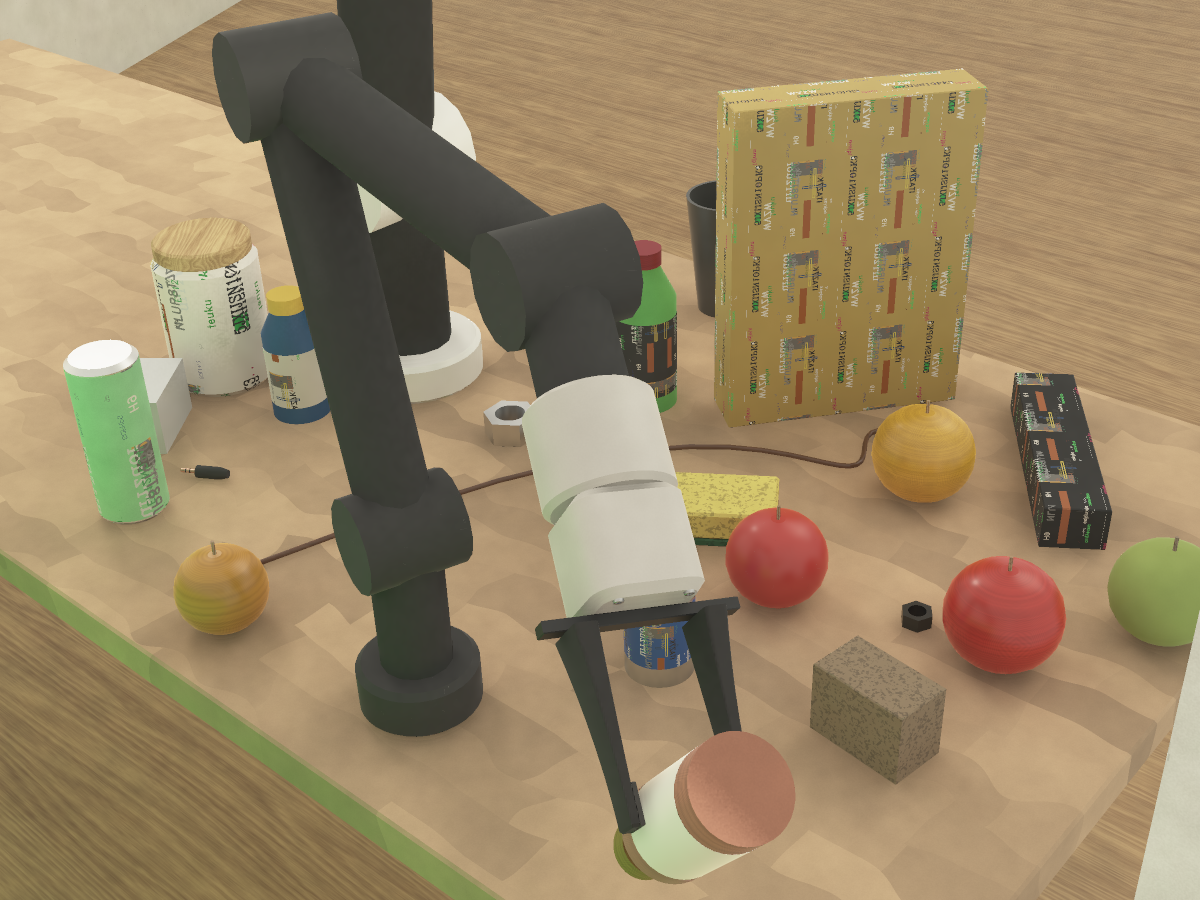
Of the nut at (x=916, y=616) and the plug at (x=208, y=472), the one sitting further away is the plug.
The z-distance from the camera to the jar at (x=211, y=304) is 49.3 in.
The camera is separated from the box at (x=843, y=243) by 45.9 in.
